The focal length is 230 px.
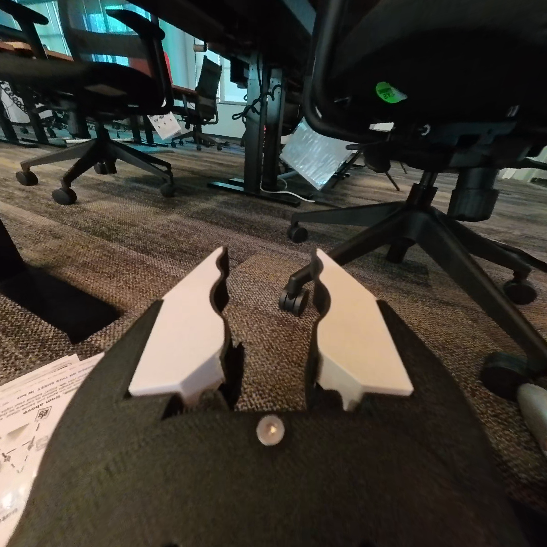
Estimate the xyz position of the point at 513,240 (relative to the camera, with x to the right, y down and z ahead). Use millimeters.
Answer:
(1114, -151, 1065)

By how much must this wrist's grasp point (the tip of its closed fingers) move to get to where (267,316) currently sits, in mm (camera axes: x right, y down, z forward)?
(-13, 104, 325)

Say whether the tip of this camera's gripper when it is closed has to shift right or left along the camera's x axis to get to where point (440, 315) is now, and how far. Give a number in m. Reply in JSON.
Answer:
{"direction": "right", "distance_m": 0.388}

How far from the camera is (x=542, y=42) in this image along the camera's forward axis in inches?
6.90

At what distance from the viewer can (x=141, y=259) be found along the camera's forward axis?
0.61 meters

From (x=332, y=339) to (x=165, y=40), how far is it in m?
7.46

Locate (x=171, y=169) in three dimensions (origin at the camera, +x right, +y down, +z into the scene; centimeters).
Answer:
(-77.2, -78.9, 174.4)

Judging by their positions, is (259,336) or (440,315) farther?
(440,315)

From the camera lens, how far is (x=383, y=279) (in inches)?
25.69

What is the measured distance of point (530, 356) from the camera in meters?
0.34

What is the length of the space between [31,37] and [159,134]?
2.03 metres

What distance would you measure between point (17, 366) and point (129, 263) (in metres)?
0.30

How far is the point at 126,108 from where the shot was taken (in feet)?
3.26

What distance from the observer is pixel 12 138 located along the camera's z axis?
78.49 inches

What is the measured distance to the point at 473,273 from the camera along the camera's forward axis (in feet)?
1.36

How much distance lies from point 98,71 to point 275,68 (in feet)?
2.41

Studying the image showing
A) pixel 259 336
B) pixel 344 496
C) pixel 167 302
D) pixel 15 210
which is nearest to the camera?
pixel 344 496

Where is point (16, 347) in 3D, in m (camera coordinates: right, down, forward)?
(-0.399, 0.114, 0.357)

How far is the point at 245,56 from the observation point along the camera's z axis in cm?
108.2

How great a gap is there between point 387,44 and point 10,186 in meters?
1.50

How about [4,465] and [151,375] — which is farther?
[4,465]

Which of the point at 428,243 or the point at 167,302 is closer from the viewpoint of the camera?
the point at 167,302

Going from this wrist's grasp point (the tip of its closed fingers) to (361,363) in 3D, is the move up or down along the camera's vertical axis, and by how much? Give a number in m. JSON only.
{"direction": "down", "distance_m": 0.042}

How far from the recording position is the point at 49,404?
0.29m

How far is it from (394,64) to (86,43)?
1432 millimetres

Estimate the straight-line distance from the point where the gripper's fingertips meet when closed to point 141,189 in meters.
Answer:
1.30

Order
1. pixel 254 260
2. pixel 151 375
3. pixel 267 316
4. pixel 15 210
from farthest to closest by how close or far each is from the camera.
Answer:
1. pixel 15 210
2. pixel 254 260
3. pixel 267 316
4. pixel 151 375
